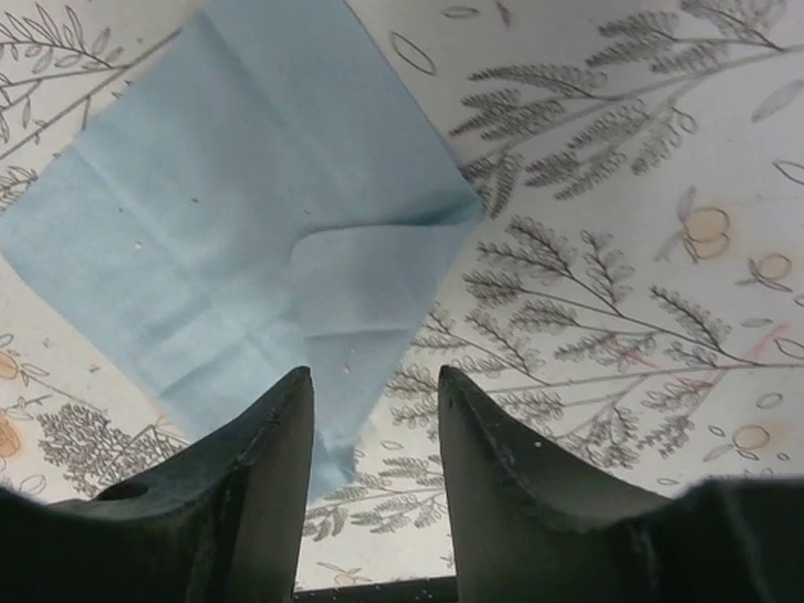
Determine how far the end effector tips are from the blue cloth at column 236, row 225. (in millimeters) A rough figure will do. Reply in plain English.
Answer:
I'd put it at 61 mm.
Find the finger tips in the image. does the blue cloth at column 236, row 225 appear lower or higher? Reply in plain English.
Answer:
In the image, the blue cloth at column 236, row 225 appears higher than the finger tips.
